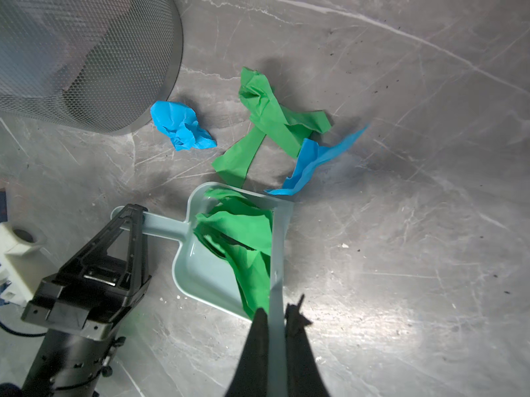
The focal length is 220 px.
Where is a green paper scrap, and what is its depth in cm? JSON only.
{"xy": [288, 126], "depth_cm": 23.3}
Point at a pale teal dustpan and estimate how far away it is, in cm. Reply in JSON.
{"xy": [204, 279], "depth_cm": 26.4}
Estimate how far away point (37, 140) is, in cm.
38.0
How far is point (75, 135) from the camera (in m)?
0.352
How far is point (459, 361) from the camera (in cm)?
19.1
